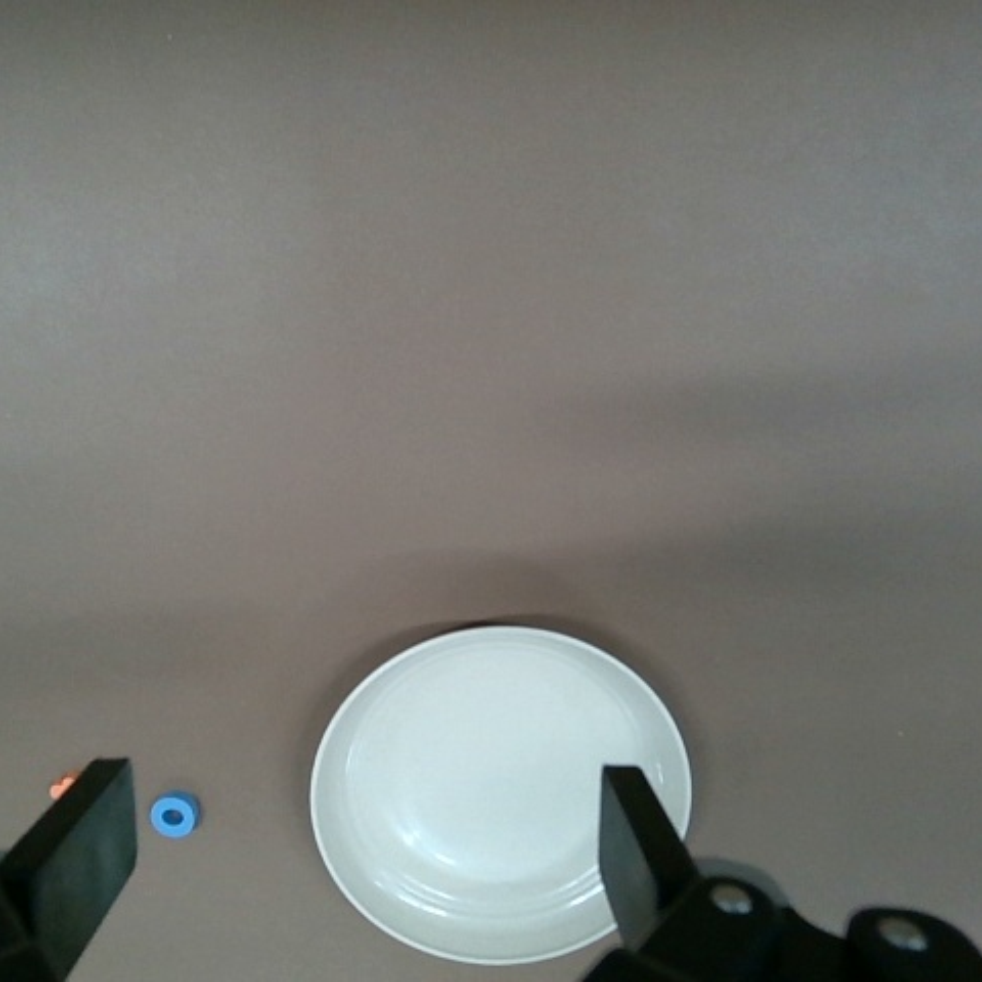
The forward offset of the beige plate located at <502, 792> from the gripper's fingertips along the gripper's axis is 25.3 centimeters.
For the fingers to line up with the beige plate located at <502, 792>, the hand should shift 5.4 centimeters to the right.
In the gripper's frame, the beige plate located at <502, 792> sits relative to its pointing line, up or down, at 13.3 centimeters down.
